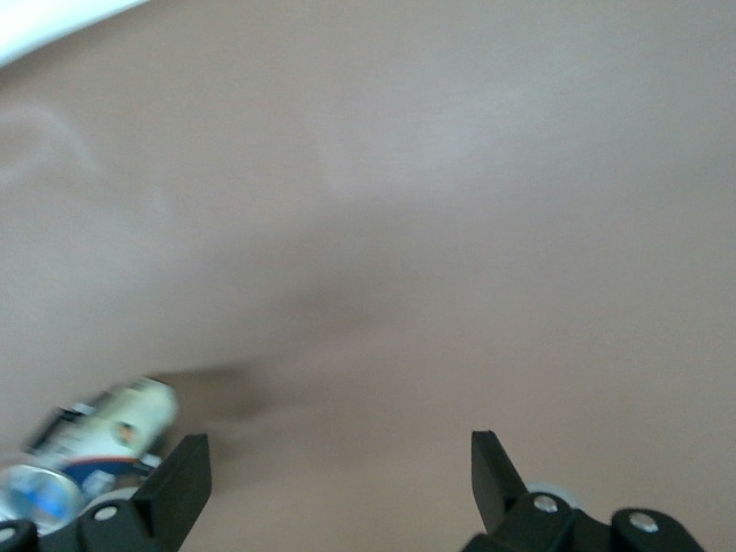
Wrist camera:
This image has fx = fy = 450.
1. i need the depth for the spot at pixel 373,67
Answer in cm.
52.0
2. Compute the depth of the can at 109,428 in camera coordinates. Answer in cm.
49.3
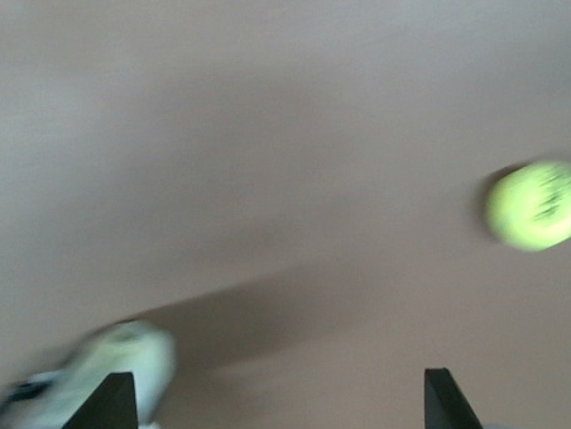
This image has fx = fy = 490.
3. i need the depth for the spot at pixel 413,48
Answer in cm.
38.9
4. Compute the depth of the tennis ball at 540,204 in camera coordinates. Answer in cm.
36.9
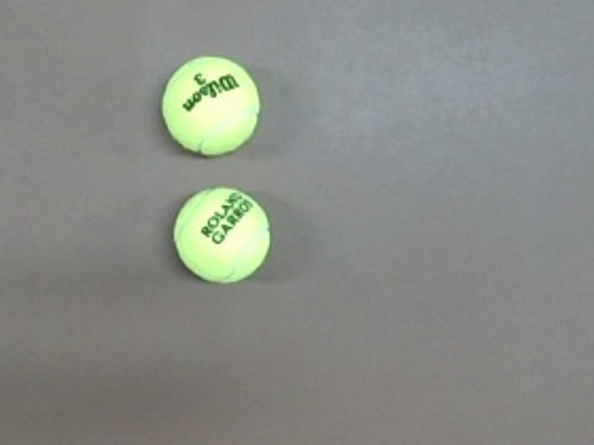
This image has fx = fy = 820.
5. i need the depth for the Wilson ball at 213,109
Answer in cm.
56.3
6. Compute the depth of the spot at pixel 204,77 in camera coordinates. Answer in cm.
56.6
